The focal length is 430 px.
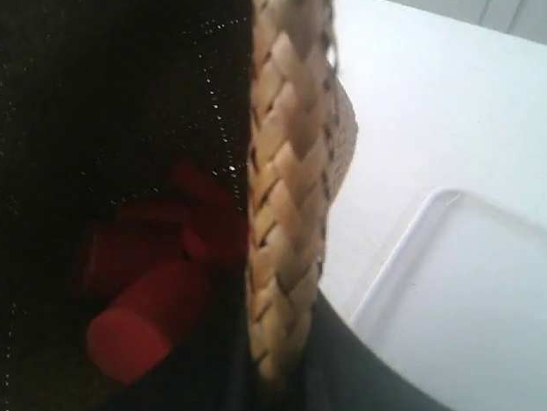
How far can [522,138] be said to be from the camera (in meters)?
0.442

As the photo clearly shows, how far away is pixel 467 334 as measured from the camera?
1.185 feet

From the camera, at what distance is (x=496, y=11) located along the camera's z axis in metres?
0.532

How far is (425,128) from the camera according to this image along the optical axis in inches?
18.17

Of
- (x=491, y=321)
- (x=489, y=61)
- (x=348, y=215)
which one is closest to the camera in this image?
(x=491, y=321)

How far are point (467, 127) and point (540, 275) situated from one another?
0.541ft

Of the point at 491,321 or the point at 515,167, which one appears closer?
the point at 491,321

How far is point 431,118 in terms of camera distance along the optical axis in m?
0.466

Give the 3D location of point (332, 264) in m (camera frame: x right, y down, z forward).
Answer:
(0.054, 0.054, 0.401)

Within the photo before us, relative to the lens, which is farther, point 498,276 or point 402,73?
point 402,73

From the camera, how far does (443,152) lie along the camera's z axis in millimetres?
445

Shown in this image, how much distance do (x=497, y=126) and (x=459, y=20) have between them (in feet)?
0.552

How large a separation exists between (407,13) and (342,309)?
0.393 metres

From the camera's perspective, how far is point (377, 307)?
1.245 feet

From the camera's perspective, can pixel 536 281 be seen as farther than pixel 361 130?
No

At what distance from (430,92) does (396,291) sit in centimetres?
23.6

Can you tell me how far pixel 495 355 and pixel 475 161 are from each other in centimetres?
18.5

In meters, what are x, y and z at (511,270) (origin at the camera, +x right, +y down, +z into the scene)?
(0.207, 0.056, 0.381)

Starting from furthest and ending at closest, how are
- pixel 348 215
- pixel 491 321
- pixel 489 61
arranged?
1. pixel 489 61
2. pixel 348 215
3. pixel 491 321

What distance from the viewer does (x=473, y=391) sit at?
1.122 feet

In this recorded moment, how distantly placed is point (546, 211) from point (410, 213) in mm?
121

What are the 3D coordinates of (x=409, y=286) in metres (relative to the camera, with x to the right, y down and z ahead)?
(0.120, 0.071, 0.385)

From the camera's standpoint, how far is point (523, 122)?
0.451 m
